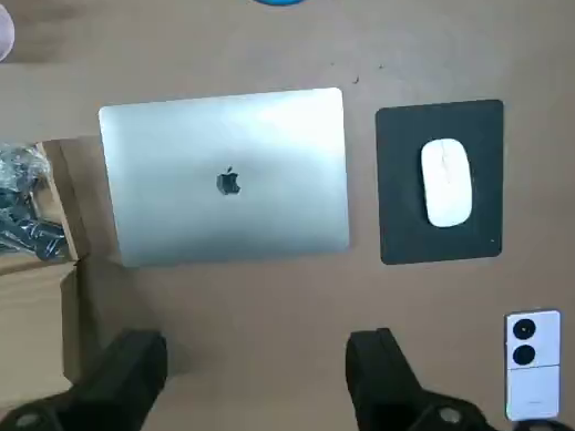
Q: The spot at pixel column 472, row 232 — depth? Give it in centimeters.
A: 57.2 centimeters.
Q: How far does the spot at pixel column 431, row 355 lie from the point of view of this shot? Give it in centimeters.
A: 61.0 centimeters.
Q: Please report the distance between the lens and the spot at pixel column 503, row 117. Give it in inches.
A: 21.2 inches.
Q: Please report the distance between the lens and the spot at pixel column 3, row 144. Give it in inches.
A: 21.3 inches.
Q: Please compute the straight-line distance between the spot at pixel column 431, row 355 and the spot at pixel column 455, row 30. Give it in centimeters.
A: 43.4 centimeters.
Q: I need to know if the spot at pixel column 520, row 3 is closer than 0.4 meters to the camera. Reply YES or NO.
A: NO.
